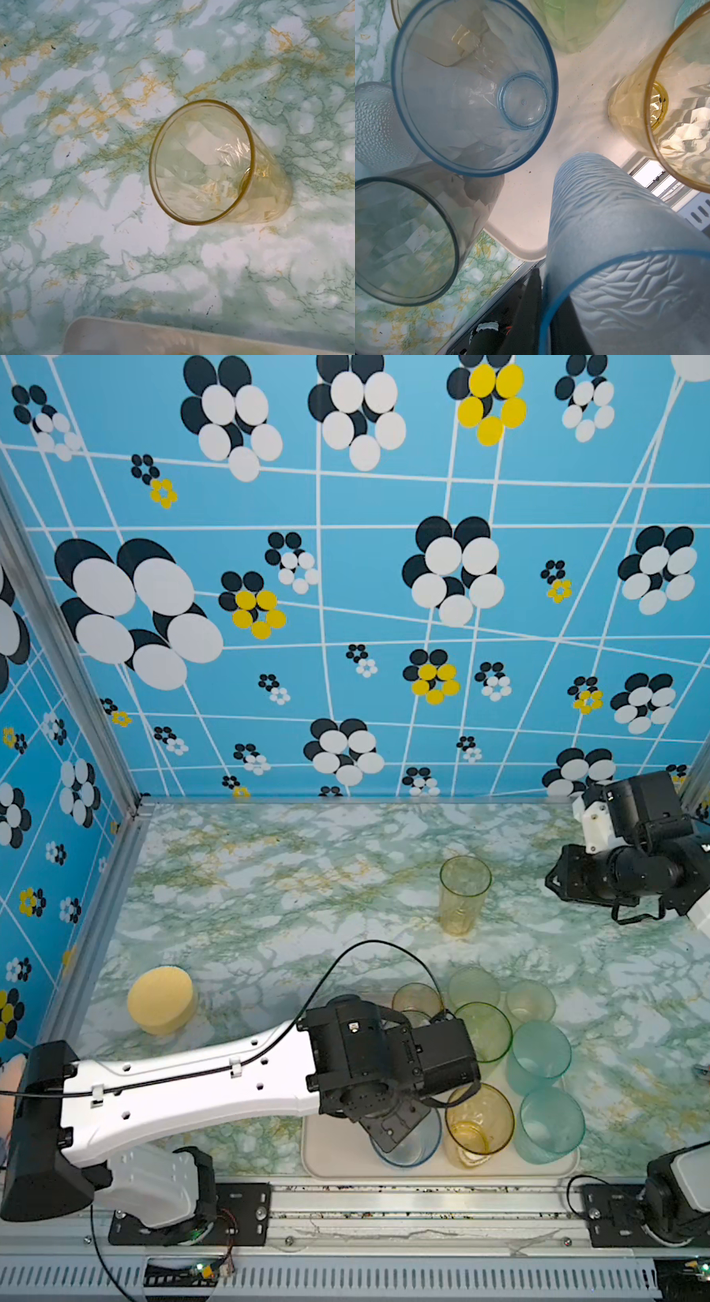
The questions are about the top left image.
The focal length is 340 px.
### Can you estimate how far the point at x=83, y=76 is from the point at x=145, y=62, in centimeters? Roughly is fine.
10 cm

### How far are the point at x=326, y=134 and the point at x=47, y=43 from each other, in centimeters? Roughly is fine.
44 cm

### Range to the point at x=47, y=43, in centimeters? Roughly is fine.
59 cm

